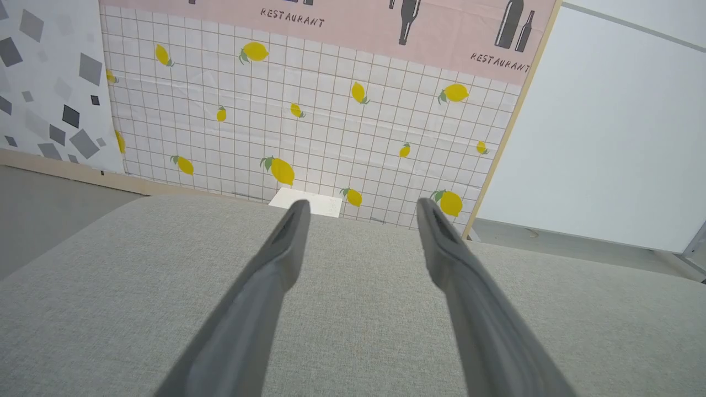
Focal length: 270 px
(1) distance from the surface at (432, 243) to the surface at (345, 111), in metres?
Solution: 0.792
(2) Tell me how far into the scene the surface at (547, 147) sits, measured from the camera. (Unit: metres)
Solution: 1.032
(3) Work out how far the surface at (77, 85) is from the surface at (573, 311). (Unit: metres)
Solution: 1.396
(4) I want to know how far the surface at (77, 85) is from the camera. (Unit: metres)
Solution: 0.854
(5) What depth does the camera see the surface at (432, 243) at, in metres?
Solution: 0.090
